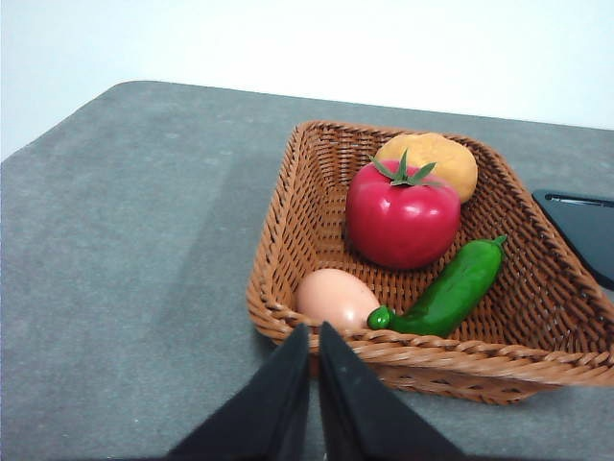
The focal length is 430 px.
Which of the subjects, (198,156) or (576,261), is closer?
(576,261)

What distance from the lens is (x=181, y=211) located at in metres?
0.38

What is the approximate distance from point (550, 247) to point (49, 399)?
1.000ft

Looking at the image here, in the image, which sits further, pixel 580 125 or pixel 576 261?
pixel 580 125

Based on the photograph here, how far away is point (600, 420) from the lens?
250 mm

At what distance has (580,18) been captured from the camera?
25.66 inches

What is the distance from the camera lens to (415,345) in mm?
200

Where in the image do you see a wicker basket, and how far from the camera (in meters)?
(289,202), 0.297 meters

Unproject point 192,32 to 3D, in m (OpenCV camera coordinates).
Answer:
(-0.180, -0.295, 0.649)

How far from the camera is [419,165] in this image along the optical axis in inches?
14.79

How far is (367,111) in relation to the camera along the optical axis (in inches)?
26.90

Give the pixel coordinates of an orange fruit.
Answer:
[436,158]

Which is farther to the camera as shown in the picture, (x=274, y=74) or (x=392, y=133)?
(x=274, y=74)

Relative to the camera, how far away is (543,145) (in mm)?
639

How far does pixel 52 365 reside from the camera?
241 mm

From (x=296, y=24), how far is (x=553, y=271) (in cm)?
53.0

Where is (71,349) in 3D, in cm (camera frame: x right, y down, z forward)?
(-13.9, 6.8, 25.1)

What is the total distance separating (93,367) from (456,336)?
8.51 inches

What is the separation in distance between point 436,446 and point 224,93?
2.225 ft
